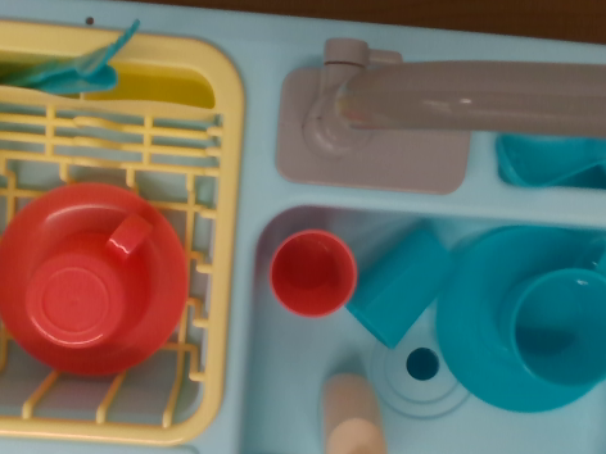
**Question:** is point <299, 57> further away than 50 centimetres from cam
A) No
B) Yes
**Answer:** A

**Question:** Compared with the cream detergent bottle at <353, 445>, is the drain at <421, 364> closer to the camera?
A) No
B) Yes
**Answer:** A

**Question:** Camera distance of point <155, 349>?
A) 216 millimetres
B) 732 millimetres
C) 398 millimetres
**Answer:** C

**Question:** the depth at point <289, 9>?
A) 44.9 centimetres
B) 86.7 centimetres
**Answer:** A

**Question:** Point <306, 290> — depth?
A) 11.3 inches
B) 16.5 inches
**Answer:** B

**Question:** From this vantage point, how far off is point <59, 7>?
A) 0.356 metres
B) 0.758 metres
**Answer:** A

